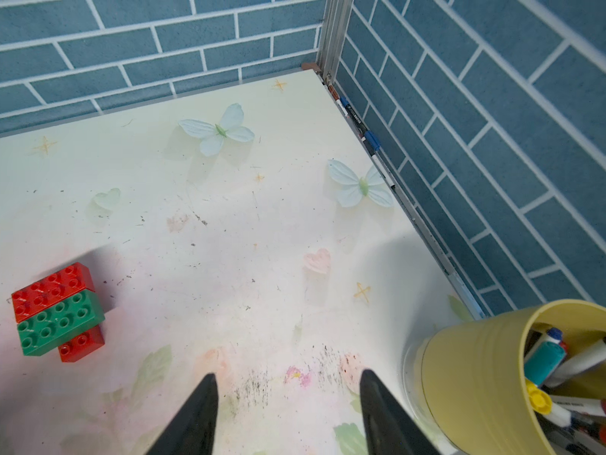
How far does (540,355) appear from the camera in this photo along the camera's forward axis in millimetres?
207

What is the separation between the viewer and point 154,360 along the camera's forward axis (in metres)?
0.268

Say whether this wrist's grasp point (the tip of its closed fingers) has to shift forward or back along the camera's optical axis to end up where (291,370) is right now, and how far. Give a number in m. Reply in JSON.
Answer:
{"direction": "forward", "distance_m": 0.193}

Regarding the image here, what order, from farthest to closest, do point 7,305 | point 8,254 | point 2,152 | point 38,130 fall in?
point 38,130 → point 2,152 → point 8,254 → point 7,305

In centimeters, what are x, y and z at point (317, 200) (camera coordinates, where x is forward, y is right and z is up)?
(39.0, 2.0, 3.7)

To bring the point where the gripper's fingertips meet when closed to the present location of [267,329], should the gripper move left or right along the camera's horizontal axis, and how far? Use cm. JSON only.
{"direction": "left", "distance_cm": 3.6}

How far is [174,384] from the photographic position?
0.262 metres

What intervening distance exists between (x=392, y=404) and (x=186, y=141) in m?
0.429

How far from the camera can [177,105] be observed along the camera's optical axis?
0.433 metres

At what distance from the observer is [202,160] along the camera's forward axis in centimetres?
39.0

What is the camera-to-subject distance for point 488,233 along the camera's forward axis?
35.1 cm

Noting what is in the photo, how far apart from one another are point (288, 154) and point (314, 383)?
308mm

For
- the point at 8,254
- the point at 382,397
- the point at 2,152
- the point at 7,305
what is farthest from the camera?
the point at 2,152

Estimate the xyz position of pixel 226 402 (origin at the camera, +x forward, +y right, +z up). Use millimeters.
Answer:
(263, -83, -175)

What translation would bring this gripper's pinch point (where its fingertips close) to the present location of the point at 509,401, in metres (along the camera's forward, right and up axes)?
(0.081, 0.141, -0.052)

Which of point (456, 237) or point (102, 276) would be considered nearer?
point (102, 276)

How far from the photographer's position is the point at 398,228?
39.0 cm

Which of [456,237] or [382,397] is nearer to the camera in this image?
[382,397]

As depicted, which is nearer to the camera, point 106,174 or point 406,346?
point 406,346

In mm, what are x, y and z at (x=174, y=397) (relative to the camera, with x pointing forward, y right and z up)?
(257, -138, -169)

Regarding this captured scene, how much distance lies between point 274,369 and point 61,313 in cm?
23.1

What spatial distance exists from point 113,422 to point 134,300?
4.55 inches

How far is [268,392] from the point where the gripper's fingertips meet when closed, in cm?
21.6

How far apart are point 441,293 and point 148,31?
526 millimetres

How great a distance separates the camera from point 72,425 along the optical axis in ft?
0.766

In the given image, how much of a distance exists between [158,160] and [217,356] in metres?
0.280

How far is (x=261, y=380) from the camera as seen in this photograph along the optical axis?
0.278 metres
